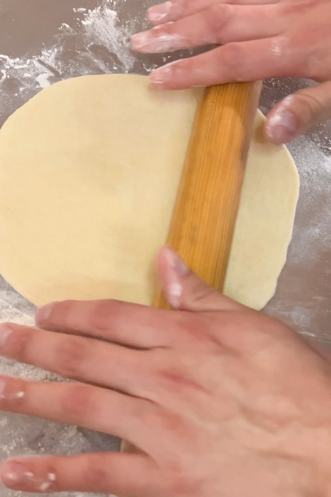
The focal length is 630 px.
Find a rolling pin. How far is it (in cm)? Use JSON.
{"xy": [213, 184], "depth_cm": 34.4}
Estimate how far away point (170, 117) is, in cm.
38.9
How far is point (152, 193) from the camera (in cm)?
37.0
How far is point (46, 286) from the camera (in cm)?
35.2
